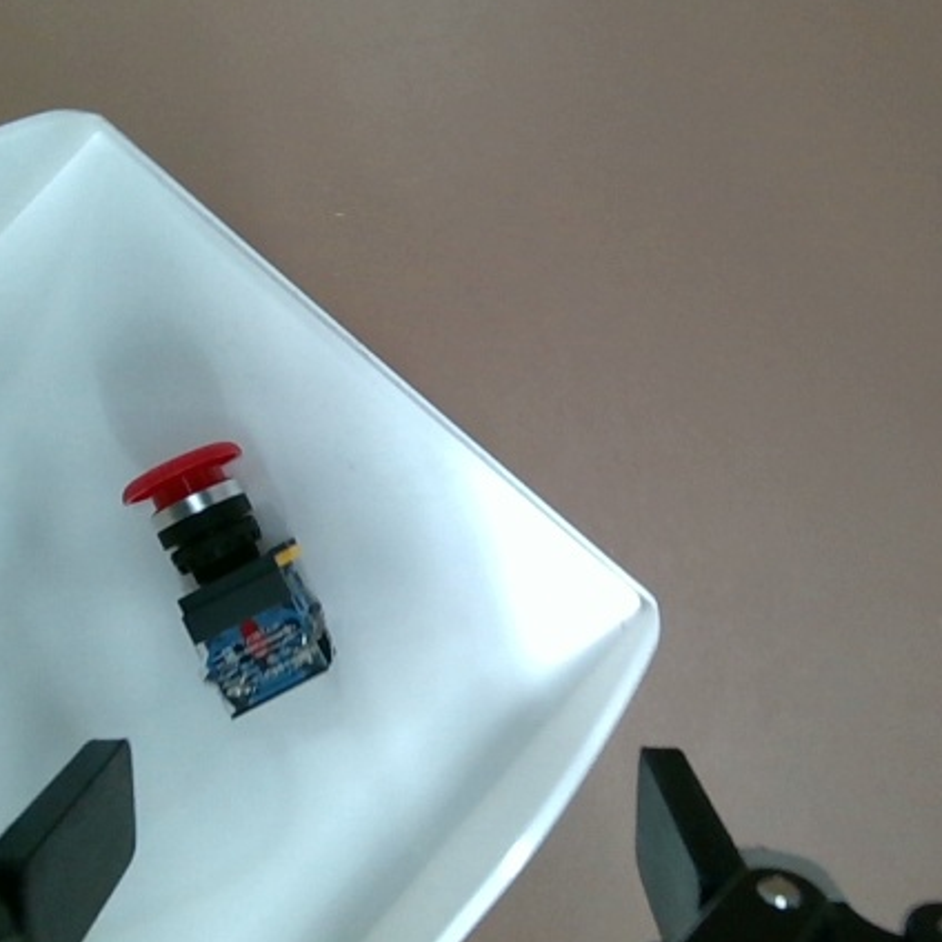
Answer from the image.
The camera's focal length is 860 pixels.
Operator: What lateral and vertical jog brings the TCP onto the line toward the red-capped button at column 194, row 472?
Robot: left by 68 millimetres, then up by 42 millimetres
Operator: What forward distance along the approach axis separates the fingertips from the red-capped button at column 194, row 472?
Robot: 111 millimetres
